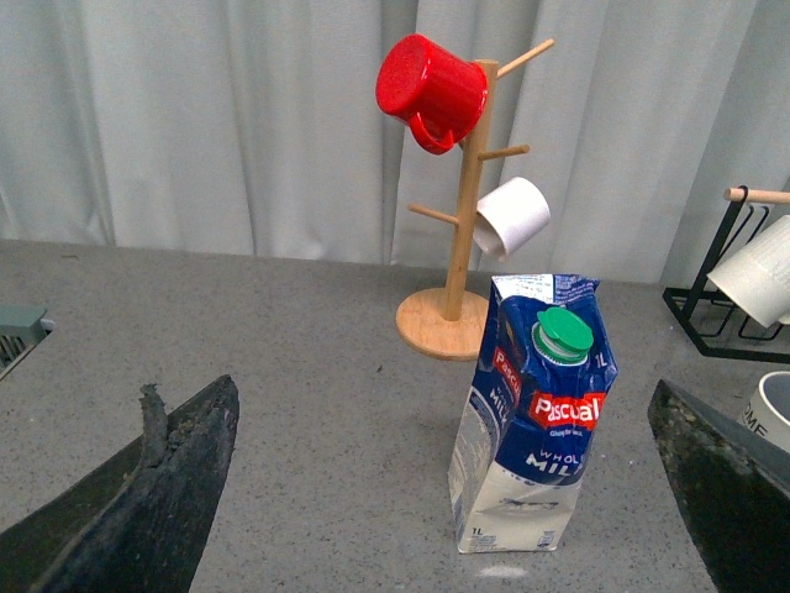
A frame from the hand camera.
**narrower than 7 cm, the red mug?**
no

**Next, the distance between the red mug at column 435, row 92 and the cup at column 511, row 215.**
16.5 cm

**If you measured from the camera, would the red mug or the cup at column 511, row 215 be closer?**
the red mug

